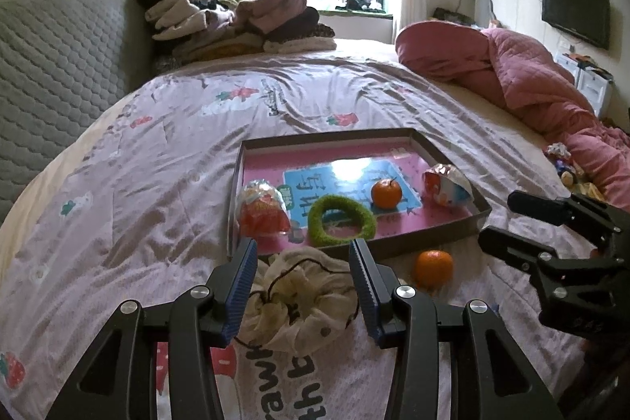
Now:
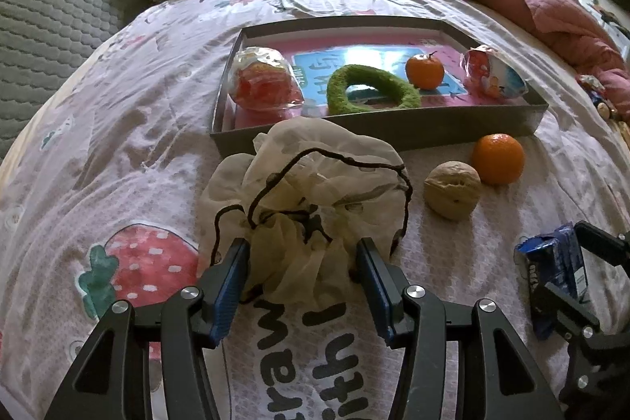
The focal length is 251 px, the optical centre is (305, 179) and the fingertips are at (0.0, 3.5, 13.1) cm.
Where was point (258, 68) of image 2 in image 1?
[258, 206]
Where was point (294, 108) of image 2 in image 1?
[284, 235]
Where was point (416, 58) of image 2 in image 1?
[380, 184]
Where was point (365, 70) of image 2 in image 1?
[337, 200]
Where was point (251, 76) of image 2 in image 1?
[253, 212]
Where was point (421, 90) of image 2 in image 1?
[380, 213]
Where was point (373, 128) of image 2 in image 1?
[338, 254]
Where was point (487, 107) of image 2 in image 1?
[428, 228]
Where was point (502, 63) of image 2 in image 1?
[451, 182]
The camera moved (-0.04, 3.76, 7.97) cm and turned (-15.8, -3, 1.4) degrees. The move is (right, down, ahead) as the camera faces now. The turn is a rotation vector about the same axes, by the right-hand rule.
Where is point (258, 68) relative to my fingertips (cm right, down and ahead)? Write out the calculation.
In image 1: (258, 206)
Lens distortion: too large to triangulate
Depth by eye ≈ 16.2 cm
Right of the camera ≈ -3.3 cm
Down from the camera ≈ -7.8 cm
Offset = (right, down, depth) − fingertips = (-3.3, -7.8, 16.2) − (0.0, 3.5, 13.1) = (-3.3, -11.3, 3.1) cm
Between the fingers? no
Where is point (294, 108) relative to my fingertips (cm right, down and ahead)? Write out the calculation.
In image 1: (284, 235)
Lens distortion: too large to triangulate
Depth by eye ≈ 17.9 cm
Right of the camera ≈ -0.8 cm
Down from the camera ≈ -5.3 cm
Offset = (right, down, depth) − fingertips = (-0.8, -5.3, 17.9) − (0.0, 3.5, 13.1) = (-0.8, -8.8, 4.8) cm
Between the fingers? no
